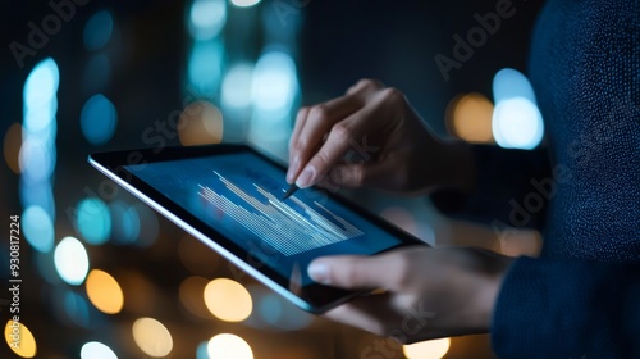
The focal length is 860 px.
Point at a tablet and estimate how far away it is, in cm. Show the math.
Position in the image: (252, 213)
Edge pixels: (91, 154), (383, 269)
Size in pixels = sqrt((383 - 91)^2 + (269 - 154)^2) = 314 px
Physical size: about 21.0 cm
Distance = focal length * physical size / size in pixels = 860 * 21.0 / 314 = 57.5 cm
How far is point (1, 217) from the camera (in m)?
0.856
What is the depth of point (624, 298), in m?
0.464
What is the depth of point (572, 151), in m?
0.559
